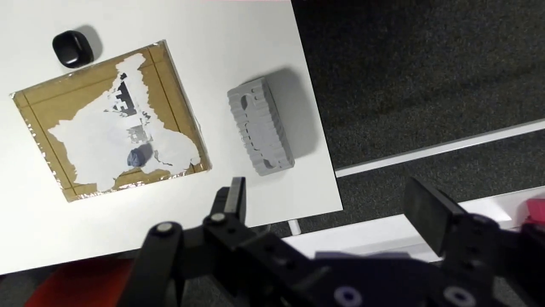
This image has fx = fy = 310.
Q: Is the grey ribbed block located at column 261, row 127 at less than 50 centimetres from the camera? (yes/no)
A: Yes.
Q: Of the spot at pixel column 202, row 261 and the spot at pixel column 398, row 109, which lies nearer to the camera? Answer in a sentence.
A: The spot at pixel column 202, row 261 sits closer.
Q: Which has the lower depth value, the table located at column 222, row 39 or the spot at pixel column 344, row 76? Answer in a sentence.
A: That would be the table located at column 222, row 39.
Q: Can you tell how far the cardboard located at column 108, row 128 is from the camera in cm? Tell me briefly.
A: Looks like 49.5 centimetres.
Q: closest to cam between the spot at pixel column 269, row 67 and the spot at pixel column 399, row 123? Answer in a sentence.
A: The spot at pixel column 269, row 67 sits closer.
Q: The table located at column 222, row 39 and the grey ribbed block located at column 261, row 127: distance in cm? Answer in a sentence.
A: The distance is about 13.9 centimetres.
Q: The spot at pixel column 543, row 111 is how far from the camera in cm? Tell me briefly.
A: 111.0 centimetres.
Q: How far into the scene is the spot at pixel column 178, row 155, counting from the camera in cm? Answer in a sentence.
A: That's 49.4 centimetres.
